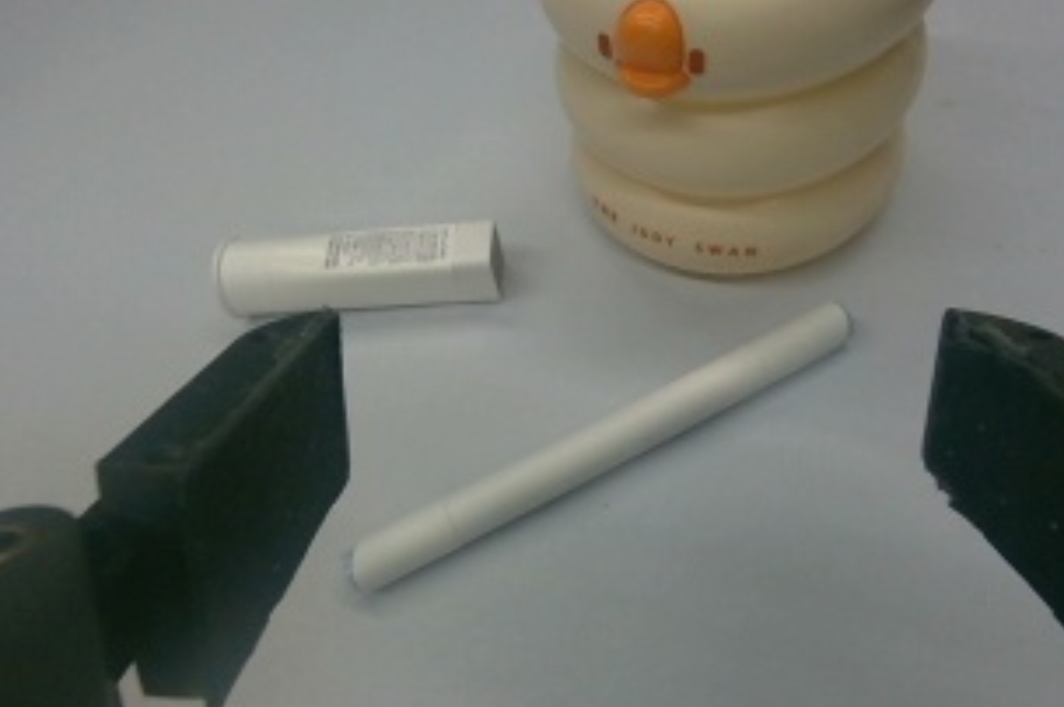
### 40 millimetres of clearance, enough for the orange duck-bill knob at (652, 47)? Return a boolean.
true

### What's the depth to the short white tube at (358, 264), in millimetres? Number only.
233

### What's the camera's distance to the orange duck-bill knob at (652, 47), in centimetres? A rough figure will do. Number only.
17

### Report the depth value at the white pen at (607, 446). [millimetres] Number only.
193

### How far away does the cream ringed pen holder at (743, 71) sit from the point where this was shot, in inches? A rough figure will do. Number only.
7

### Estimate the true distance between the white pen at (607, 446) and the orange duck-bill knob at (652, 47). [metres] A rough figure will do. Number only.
0.10

